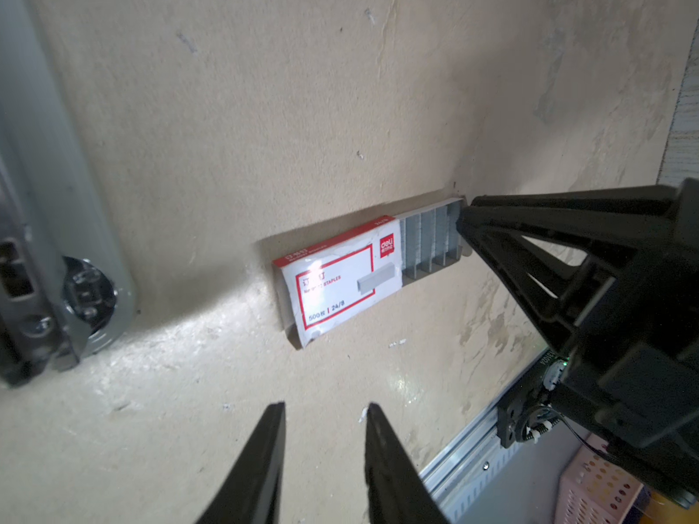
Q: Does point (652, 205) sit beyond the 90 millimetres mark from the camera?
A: Yep.
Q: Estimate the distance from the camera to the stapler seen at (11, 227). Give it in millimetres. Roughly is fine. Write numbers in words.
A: Fifty-five millimetres.
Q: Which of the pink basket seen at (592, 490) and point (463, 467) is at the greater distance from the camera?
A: The pink basket seen at (592, 490).
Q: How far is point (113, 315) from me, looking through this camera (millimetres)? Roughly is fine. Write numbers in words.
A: Ninety-one millimetres.
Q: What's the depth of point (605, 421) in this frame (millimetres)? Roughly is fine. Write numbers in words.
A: One hundred thirty millimetres.
